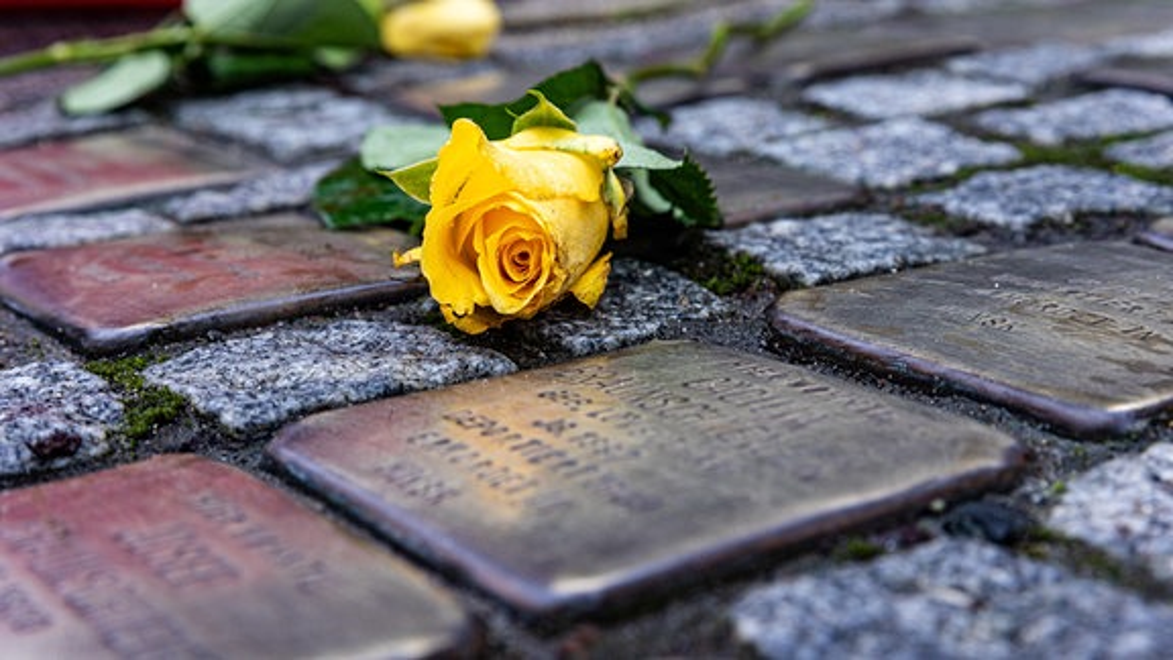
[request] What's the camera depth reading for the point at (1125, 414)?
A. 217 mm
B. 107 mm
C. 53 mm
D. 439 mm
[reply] D.
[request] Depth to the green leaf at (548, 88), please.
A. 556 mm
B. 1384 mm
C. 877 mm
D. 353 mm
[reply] A.
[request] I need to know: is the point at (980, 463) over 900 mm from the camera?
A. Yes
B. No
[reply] B.
